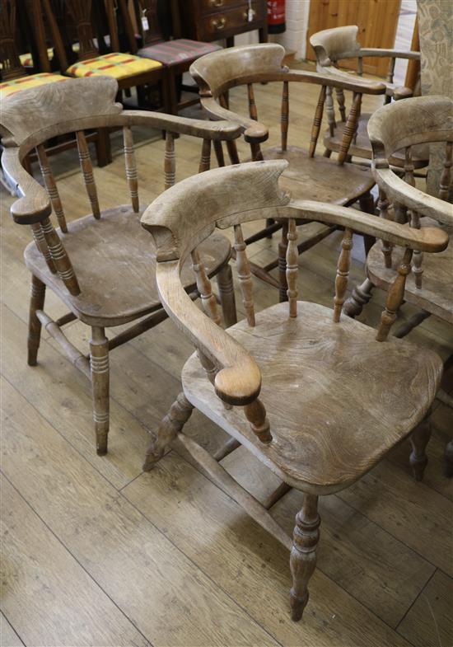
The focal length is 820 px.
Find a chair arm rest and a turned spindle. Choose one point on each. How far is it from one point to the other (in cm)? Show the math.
Chair arm rest: pixel (210, 339), depth: about 130.7 cm
Turned spindle: pixel (244, 274), depth: about 164.8 cm
Offset across the image: about 13.9 cm
Depth offset = 164.8 - 130.7 = 34.1 cm
Distance = sqrt(offset across the image^2 + depth offset^2) = sqrt(13.9^2 + 34.1^2) = 36.8 cm
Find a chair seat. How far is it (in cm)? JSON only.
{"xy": [323, 393], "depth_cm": 158.2}
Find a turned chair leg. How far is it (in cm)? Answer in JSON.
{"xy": [100, 386], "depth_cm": 190.7}
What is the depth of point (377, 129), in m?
1.75
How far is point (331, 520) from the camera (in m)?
1.85
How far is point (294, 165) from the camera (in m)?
2.36
